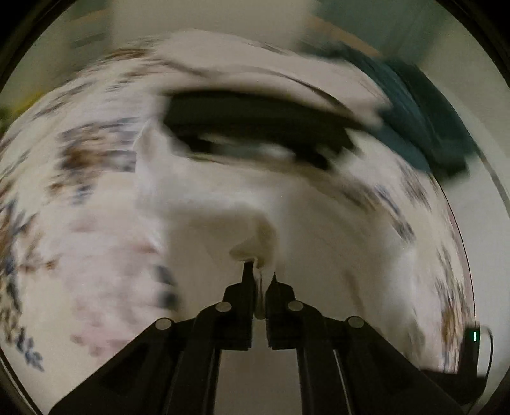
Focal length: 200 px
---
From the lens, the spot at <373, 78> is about 425 mm away.
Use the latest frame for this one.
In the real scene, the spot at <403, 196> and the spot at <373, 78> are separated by 389 mm, point to point.
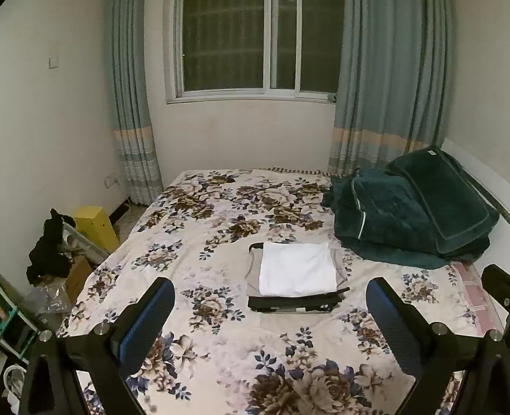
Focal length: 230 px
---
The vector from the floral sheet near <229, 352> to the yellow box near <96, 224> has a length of 1376 mm.
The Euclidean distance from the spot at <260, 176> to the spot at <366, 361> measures 1195 mm.
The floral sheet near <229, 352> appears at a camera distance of 601 mm.
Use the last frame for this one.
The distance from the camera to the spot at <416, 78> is 1080 mm.
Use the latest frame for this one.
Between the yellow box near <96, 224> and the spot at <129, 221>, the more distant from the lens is the spot at <129, 221>.
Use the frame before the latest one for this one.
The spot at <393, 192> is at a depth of 399 mm.
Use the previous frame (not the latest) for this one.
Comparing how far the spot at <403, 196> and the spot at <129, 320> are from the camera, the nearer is the spot at <129, 320>.
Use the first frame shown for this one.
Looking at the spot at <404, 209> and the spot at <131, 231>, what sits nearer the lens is the spot at <131, 231>.
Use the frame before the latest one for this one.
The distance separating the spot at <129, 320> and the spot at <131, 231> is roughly 103 mm.
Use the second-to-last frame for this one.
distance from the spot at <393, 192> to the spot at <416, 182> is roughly 218 mm
